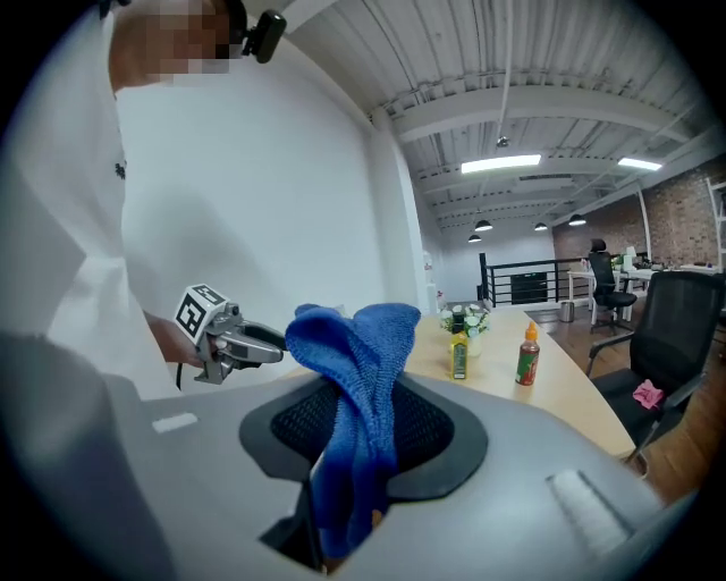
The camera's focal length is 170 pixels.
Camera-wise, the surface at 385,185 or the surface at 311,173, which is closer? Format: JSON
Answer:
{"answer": "surface at 311,173"}
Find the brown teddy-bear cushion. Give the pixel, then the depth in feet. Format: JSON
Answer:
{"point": null, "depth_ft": null}
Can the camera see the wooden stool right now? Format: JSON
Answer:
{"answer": false}
